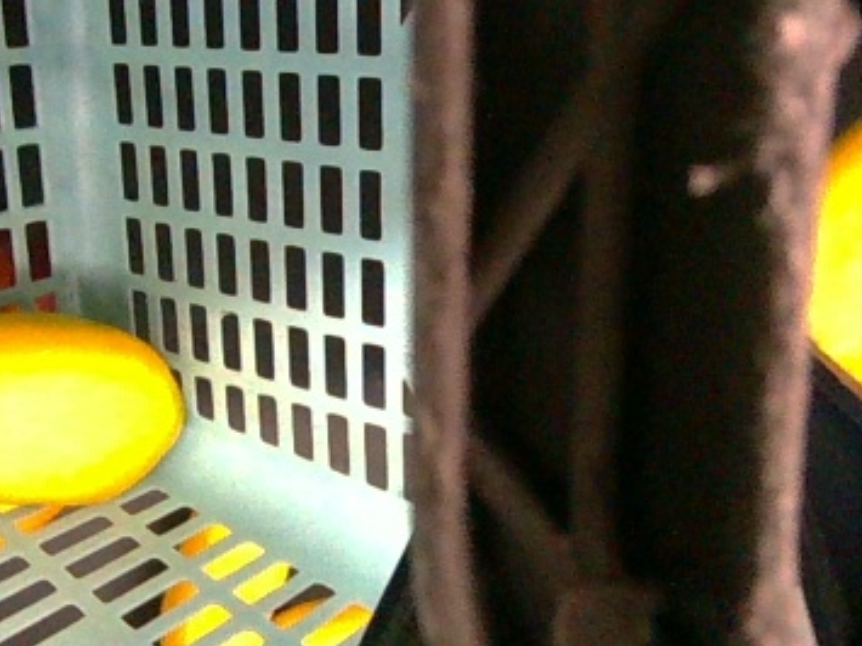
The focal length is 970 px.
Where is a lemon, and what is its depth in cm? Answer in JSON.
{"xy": [37, 409], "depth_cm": 29.7}
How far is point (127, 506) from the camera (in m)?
0.32
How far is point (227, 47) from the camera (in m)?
0.29
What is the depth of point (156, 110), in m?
0.28
